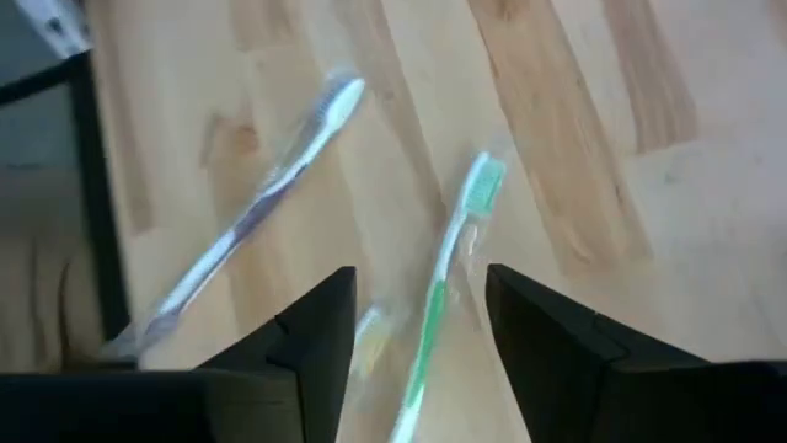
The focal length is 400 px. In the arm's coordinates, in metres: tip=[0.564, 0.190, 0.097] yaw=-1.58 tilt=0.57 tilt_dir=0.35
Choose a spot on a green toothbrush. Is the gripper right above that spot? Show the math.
Green toothbrush: pixel (440, 276)
Spot straight below the gripper: (454, 286)
Offset right in the image: about -0.007 m
Offset up in the image: about 0.006 m
Image right, in the arm's axes = (cos(yaw), sin(yaw)) = (cos(-1.58), sin(-1.58)) = (-0.009, -1.000)
Image up, in the arm's axes = (-sin(yaw), cos(yaw)) = (1.000, -0.009)
Move = offset right * image right + offset up * image up = -0.007 * (-0.009, -1.000) + 0.006 * (1.000, -0.009) = (0.006, 0.007) m
New position = tip + move = (0.564, 0.190) + (0.006, 0.007) = (0.570, 0.197) m
Length of the move = sqrt(0.006^2 + 0.007^2) = 0.009 m
Lined up (within 0.02 m)? 0.009 < 0.02, so yes
